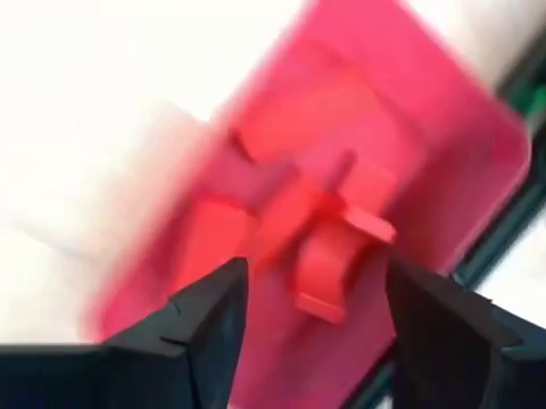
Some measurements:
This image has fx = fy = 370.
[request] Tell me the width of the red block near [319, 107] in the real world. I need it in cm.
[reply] 2.9 centimeters
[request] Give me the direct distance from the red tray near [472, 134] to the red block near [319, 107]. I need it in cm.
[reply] 8.1 centimeters
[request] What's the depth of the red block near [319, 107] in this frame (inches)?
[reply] 8.1 inches
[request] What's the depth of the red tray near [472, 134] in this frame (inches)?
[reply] 7.2 inches
